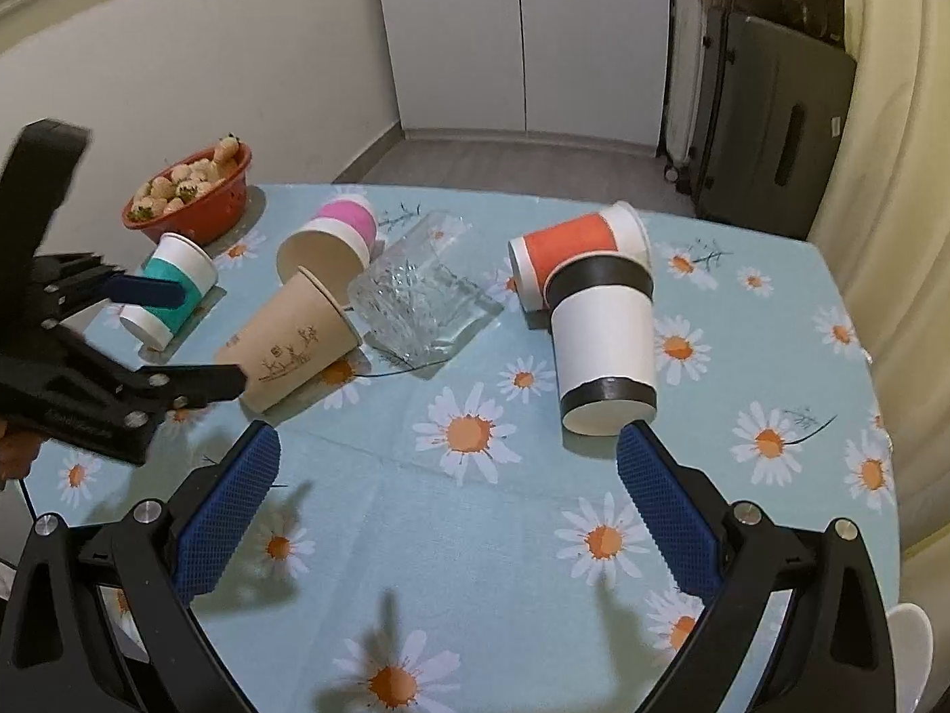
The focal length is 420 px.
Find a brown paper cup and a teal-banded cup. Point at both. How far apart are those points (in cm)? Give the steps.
Brown paper cup: at (300, 333), depth ≈ 24.8 cm
Teal-banded cup: at (176, 260), depth ≈ 31.5 cm
Offset in the image plane ≈ 16.2 cm
Depth offset = 31.5 − 24.8 = 6.7 cm
Straight-line distance = √(offset in the image plane² + depth offset²) = √(16.2² + 6.7²) = 17.5 cm
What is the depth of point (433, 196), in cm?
44.1
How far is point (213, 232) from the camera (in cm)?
42.7
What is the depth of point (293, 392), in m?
0.280
